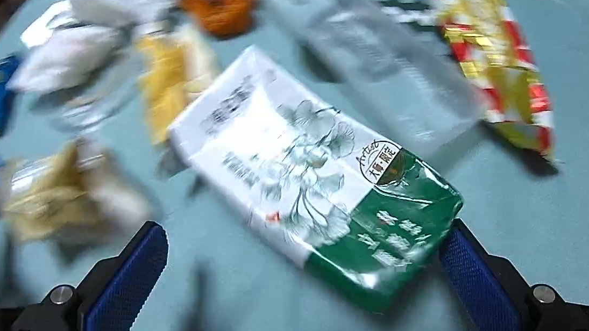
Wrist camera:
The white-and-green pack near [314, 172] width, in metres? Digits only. 0.052
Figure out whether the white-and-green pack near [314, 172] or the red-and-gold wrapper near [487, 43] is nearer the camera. white-and-green pack
